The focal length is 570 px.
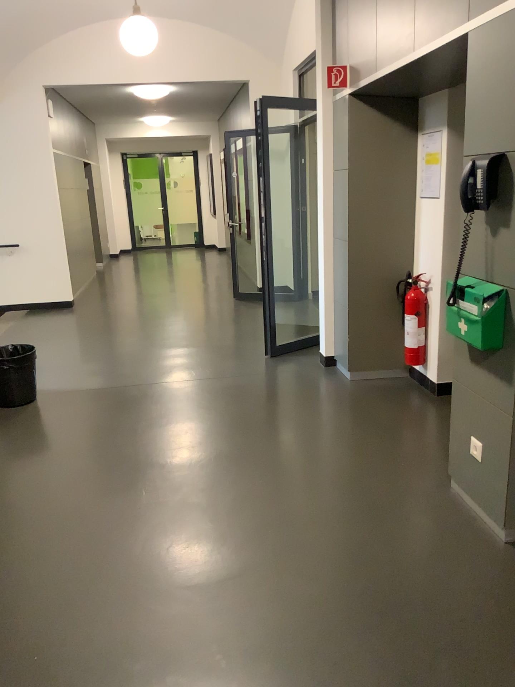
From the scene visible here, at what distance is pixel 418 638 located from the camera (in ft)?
6.36

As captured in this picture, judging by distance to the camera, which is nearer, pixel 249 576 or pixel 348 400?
pixel 249 576

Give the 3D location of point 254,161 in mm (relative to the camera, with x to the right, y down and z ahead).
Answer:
(-13, -1476, 4816)

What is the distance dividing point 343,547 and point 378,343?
2.22 meters

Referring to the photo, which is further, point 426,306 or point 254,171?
point 254,171

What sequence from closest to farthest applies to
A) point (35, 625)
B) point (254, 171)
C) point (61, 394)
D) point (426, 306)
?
point (35, 625), point (426, 306), point (61, 394), point (254, 171)

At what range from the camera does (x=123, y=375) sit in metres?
4.77

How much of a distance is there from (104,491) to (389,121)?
3.05 metres

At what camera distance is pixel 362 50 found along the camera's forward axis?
11.6 feet

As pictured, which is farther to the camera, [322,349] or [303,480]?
[322,349]

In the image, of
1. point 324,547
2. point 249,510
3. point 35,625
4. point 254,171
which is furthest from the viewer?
point 254,171

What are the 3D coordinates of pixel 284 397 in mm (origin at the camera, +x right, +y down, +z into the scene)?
(206, 450, 4191)

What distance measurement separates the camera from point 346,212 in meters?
4.15

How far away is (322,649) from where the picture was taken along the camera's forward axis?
75.4 inches

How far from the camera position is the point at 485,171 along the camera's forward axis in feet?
7.21

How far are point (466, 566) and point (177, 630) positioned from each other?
3.81 ft

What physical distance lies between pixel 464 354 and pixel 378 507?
840mm

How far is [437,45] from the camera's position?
257 centimetres

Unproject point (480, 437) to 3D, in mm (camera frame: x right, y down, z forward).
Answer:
(974, 442, 2484)

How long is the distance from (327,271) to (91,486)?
2.44m

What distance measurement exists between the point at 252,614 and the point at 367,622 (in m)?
0.41

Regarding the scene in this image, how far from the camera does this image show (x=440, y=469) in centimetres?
303

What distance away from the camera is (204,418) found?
3.84m
